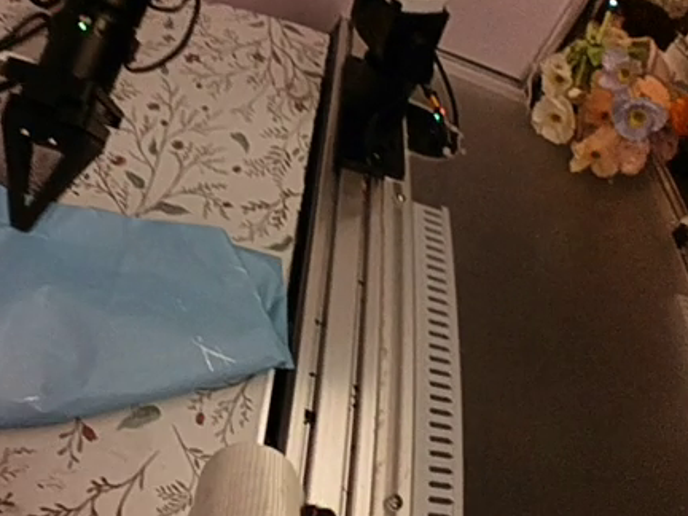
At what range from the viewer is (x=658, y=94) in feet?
2.033

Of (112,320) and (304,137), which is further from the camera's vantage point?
(304,137)

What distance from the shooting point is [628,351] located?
1.613ft

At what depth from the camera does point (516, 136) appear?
655 mm

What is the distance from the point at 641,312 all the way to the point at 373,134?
348 mm

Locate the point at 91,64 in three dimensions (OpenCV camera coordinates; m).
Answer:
(-0.156, -0.122, 0.298)

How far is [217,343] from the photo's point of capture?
1.063 feet

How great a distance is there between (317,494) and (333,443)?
0.121 ft

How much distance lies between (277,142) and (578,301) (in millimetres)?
331

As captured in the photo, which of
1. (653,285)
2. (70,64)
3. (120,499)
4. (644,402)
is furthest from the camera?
(653,285)

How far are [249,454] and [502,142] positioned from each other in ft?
1.959

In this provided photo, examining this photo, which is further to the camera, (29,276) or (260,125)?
(260,125)

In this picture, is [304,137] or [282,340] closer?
[282,340]

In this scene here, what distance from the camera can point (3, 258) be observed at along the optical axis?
29.4 centimetres

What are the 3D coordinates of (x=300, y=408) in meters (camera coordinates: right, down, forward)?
(-0.028, 0.099, 0.347)

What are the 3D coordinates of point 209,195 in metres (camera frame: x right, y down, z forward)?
(-0.109, -0.051, 0.431)

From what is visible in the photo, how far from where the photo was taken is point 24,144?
0.302 m

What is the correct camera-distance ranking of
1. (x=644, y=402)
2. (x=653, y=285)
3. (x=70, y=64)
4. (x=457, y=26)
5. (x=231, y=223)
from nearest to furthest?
(x=70, y=64) < (x=231, y=223) < (x=644, y=402) < (x=653, y=285) < (x=457, y=26)

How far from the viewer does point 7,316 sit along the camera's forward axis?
0.274 metres

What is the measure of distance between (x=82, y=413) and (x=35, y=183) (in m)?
0.162

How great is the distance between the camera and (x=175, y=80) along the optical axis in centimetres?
50.5

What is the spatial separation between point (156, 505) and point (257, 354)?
0.367 ft

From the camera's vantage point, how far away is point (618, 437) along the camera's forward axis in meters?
0.421
